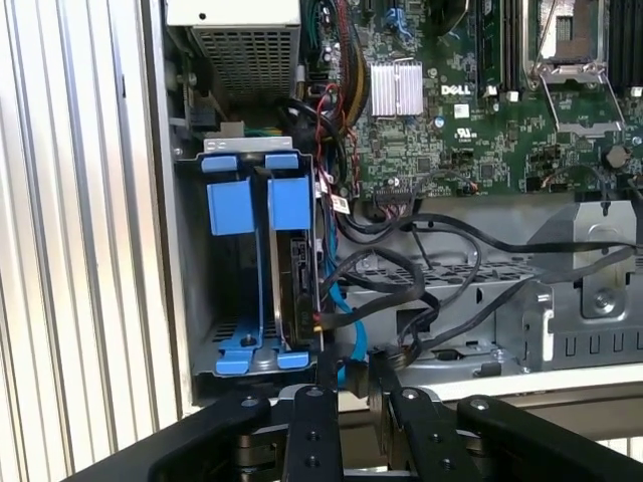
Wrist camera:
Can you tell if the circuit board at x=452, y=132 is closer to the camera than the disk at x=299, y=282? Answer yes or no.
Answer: No.
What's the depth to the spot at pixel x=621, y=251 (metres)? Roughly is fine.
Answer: 0.26 metres.
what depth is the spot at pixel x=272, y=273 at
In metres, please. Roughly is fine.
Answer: 0.22 metres.
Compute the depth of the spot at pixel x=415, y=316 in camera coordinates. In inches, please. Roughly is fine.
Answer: 11 inches.
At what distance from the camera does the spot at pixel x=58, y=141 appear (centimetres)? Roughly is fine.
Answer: 32 centimetres.
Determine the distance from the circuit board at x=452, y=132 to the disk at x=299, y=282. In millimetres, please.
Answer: 220 millimetres.
